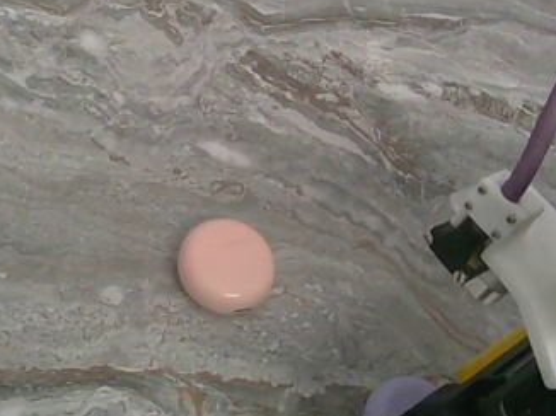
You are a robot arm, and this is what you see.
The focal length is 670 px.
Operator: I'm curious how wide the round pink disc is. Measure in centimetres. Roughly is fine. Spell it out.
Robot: Five centimetres.
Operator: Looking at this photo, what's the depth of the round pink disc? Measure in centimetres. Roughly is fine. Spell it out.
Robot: Thirty-three centimetres.
